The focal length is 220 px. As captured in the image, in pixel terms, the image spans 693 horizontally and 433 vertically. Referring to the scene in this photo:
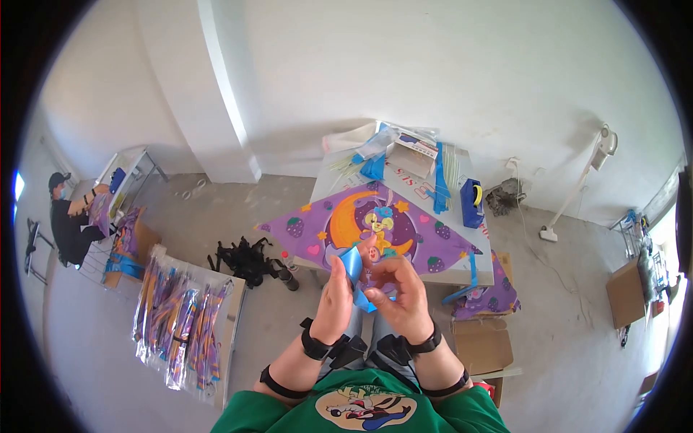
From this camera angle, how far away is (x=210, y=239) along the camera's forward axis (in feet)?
4.080

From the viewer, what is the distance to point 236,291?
3.306 ft

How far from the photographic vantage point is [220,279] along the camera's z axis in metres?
1.010

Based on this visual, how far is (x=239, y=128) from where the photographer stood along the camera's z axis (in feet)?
3.582

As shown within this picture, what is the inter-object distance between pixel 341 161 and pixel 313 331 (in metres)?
0.839

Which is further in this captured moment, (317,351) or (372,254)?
(372,254)

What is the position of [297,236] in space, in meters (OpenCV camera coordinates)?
(-0.213, 0.053, 0.816)

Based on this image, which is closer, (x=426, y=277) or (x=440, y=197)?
(x=426, y=277)

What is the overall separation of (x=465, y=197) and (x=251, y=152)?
1.246 metres

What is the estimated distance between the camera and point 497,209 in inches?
55.11

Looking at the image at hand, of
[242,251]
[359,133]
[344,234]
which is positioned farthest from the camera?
[242,251]

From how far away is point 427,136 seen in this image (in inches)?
42.72

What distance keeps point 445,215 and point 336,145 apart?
24.22 inches

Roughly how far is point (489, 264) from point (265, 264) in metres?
1.120

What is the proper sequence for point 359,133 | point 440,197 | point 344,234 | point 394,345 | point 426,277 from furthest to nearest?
point 359,133, point 440,197, point 344,234, point 426,277, point 394,345

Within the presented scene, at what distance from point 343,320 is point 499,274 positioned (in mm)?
1138

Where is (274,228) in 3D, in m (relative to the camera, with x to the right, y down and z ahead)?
(-0.315, 0.025, 0.843)

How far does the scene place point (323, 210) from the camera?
872mm

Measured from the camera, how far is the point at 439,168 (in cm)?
98.5

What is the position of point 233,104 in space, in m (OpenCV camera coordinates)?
(-0.675, -0.655, 0.975)

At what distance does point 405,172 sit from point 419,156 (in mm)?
142

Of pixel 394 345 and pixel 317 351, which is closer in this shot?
pixel 317 351

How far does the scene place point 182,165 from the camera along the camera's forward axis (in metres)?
1.424
